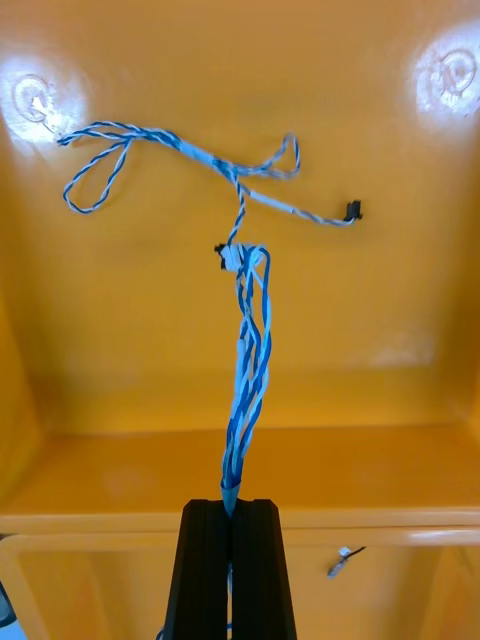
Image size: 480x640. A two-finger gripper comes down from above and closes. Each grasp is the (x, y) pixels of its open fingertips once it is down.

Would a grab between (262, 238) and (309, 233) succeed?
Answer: No

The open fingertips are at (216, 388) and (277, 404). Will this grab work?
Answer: Yes

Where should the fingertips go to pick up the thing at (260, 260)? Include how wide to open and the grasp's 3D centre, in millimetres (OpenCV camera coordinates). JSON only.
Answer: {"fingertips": [[207, 401], [272, 398]], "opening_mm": 26, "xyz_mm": [3, 32, 158]}

